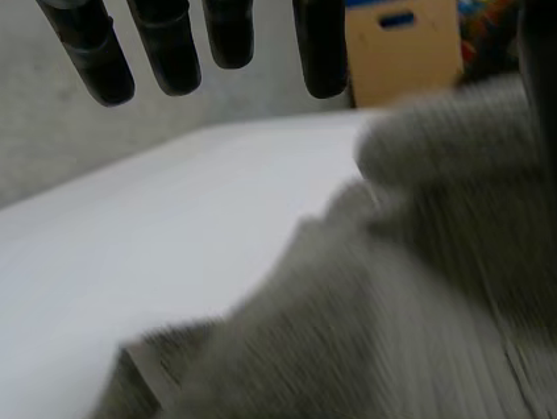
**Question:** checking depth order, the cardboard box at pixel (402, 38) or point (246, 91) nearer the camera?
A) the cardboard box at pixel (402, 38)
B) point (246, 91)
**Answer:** B)

